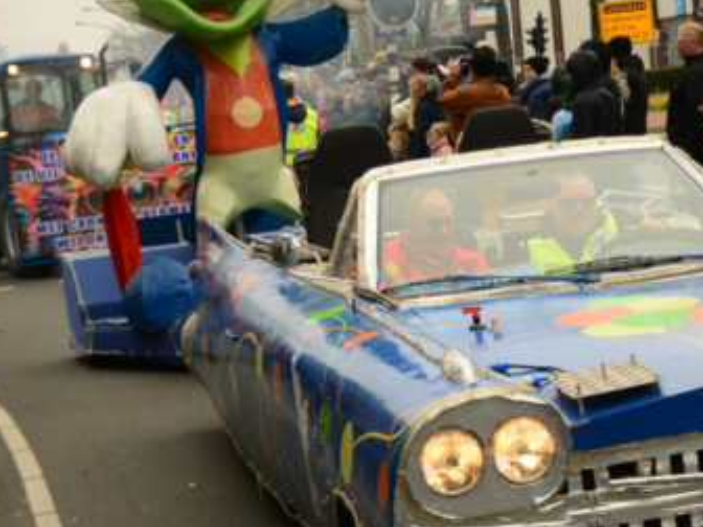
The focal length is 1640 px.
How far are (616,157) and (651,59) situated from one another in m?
55.9

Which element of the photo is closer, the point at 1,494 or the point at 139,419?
the point at 1,494

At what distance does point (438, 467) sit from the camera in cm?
396

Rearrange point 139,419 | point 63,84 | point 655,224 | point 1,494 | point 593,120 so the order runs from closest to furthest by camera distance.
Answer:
point 655,224 < point 1,494 < point 139,419 < point 593,120 < point 63,84

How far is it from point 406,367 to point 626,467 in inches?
25.5

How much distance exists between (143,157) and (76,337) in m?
1.99

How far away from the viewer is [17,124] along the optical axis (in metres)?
19.6

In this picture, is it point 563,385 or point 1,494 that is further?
point 1,494

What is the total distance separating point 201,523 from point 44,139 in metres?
13.0

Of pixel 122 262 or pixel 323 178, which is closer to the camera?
pixel 323 178

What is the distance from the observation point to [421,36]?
58.9 meters

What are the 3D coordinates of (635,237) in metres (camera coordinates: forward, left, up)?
(5.71, -0.99, 0.09)

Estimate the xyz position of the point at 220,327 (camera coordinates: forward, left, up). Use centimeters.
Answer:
(687, 54, -27)

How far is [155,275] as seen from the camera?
10.7 meters

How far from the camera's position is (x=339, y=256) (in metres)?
5.88

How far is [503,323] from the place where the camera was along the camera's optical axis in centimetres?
490

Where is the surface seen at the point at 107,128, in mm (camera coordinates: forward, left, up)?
(10203, 1507, 837)

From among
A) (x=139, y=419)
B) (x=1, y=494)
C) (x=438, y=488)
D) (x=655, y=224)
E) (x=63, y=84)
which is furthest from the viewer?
(x=63, y=84)

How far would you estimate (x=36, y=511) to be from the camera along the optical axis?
7.24 metres

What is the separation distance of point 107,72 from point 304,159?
11.8 meters

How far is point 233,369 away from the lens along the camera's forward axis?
6444 mm

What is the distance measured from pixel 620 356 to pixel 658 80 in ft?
149

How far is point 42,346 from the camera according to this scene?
13.5m
